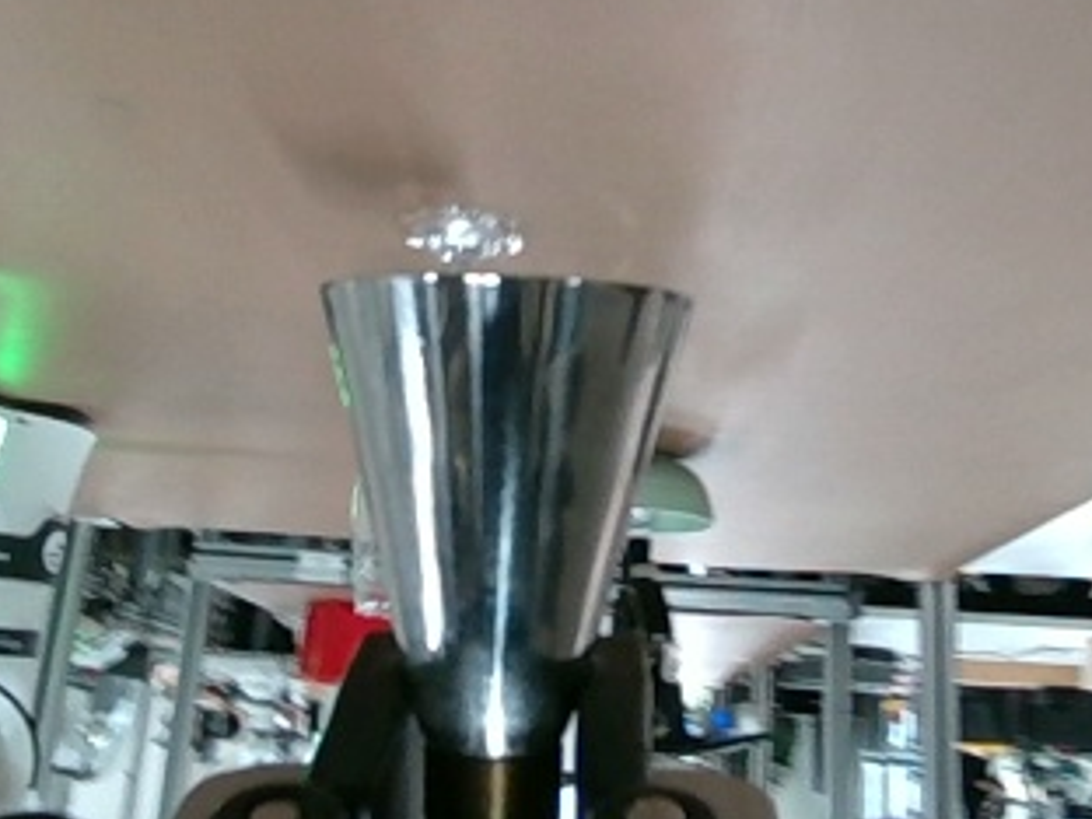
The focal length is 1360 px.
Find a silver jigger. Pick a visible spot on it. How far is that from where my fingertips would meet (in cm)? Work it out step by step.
Where the fingertips would meet: at (496, 765), depth ~ 16.4 cm
Silver jigger: at (505, 397), depth ~ 13.6 cm
Ahead = object depth - fingertip depth = 13.6 - 16.4 = -2.8 cm
Right of the fingertips ~ 0.3 cm
Down from the fingertips ~ -4.8 cm
Total distance = sqrt(ahead**2 + right**2 + down**2) = sqrt((-2.8)**2 + 0.3**2 + (-4.8)**2) = 5.6 cm
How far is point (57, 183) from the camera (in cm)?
68.2
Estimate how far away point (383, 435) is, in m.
0.142
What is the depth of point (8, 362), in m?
1.049
